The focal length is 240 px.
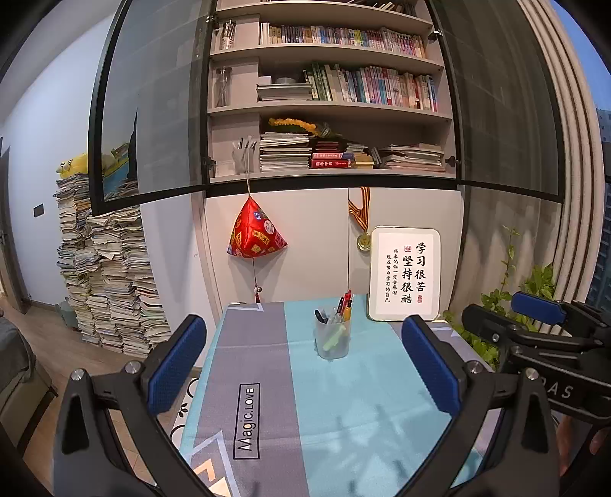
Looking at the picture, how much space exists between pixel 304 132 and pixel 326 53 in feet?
1.234

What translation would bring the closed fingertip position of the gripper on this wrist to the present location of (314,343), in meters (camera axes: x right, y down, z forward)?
(0.016, 0.175, 0.366)

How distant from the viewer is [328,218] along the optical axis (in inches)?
32.58

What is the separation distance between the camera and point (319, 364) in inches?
17.03

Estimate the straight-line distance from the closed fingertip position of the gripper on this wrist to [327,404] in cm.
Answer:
30.5

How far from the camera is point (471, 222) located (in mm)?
888

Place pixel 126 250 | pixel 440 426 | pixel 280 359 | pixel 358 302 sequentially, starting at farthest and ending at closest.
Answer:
pixel 126 250
pixel 358 302
pixel 280 359
pixel 440 426

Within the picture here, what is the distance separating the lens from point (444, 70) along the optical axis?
2.230 feet

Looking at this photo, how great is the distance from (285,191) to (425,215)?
56.2cm

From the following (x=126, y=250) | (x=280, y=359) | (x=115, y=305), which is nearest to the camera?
(x=280, y=359)

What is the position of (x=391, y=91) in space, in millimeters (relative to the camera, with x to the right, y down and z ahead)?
(381, -708, 824)

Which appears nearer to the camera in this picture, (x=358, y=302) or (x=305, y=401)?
(x=305, y=401)

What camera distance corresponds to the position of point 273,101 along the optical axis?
0.720m

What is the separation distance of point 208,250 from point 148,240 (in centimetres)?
24.7

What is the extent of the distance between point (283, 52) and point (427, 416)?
1.177 meters

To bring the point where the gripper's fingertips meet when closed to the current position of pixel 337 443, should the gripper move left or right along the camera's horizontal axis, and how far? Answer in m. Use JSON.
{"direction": "right", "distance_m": 0.045}

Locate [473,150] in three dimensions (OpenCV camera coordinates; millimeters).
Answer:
(707, -421, 742)

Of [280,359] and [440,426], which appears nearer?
[440,426]

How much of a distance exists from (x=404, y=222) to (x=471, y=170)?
0.408 meters

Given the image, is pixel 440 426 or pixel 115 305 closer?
pixel 440 426

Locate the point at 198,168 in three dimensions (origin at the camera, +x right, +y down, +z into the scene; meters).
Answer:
(-0.383, -0.286, 0.726)

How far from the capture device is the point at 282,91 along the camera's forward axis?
0.718 metres

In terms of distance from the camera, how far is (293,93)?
734mm

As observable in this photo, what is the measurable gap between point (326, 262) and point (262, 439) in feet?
2.208

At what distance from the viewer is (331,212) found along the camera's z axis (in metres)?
0.822

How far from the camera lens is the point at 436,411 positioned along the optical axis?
0.905 feet

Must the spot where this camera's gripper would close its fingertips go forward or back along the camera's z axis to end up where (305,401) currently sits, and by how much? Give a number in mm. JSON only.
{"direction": "forward", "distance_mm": 209}
